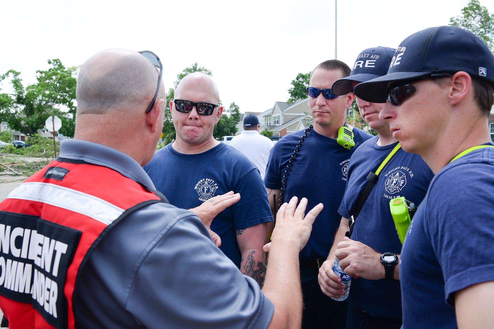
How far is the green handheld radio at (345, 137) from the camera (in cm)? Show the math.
Edges: (346, 123), (346, 148)
Actual size ≈ 25.8 cm
Size in the image = 148 - 123 = 25 px
Focal length ≈ 320 px
Distance from the camera = focal length * actual size / size in the image = 320 * 25.8 / 25 = 330.2 cm
